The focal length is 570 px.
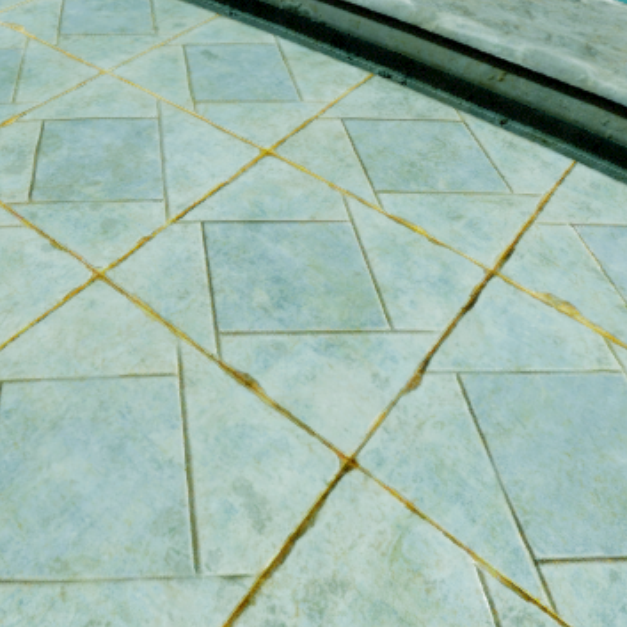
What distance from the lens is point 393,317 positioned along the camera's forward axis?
1.75 meters

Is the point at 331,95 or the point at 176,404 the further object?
the point at 331,95

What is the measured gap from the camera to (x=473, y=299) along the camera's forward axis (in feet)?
6.07

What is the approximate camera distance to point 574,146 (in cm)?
237

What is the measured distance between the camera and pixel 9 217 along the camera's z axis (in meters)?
1.77

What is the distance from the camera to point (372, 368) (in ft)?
5.32

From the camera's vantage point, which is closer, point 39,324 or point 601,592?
point 601,592

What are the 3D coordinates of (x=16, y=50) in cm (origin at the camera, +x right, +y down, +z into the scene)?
(-139, -123, 247)

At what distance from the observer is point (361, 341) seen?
5.48ft

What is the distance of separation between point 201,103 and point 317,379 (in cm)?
138

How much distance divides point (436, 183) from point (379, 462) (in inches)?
45.0

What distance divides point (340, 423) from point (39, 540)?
768mm

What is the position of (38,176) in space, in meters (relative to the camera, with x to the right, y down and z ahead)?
(-0.99, -0.49, 1.91)

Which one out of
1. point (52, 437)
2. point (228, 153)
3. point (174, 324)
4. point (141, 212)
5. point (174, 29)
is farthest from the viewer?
point (174, 29)

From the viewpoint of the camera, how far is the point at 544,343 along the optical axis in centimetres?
179

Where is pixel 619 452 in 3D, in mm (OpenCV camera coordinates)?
(769, 357, 1614)

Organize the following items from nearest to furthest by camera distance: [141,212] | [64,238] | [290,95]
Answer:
[64,238], [141,212], [290,95]

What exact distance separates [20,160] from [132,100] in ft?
1.85

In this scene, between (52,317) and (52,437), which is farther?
(52,317)

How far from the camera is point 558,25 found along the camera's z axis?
234cm

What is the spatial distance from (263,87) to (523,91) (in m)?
1.02

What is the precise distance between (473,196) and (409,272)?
0.49 metres

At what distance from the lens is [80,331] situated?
1529 millimetres
